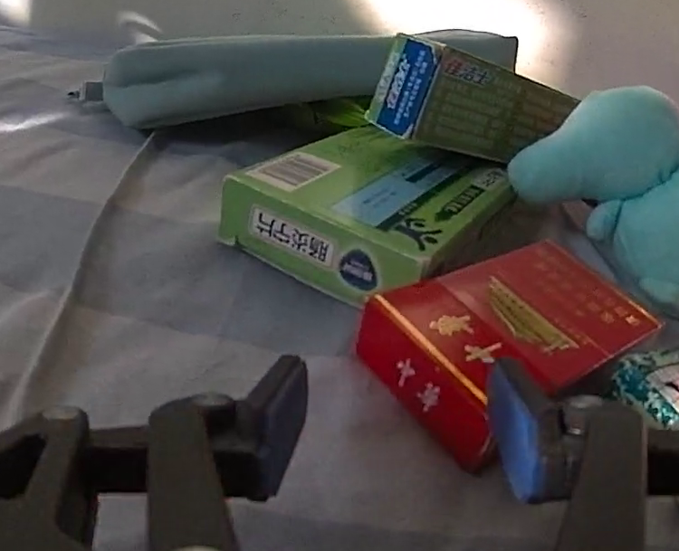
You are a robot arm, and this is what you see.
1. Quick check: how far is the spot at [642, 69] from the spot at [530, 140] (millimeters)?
220 mm
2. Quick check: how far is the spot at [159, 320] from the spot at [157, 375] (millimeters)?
25 mm
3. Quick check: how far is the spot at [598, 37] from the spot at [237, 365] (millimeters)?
377 mm
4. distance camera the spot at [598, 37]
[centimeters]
43.7 cm
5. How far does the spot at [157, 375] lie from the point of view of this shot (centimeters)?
18.7 cm
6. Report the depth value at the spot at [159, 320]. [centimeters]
20.8 cm
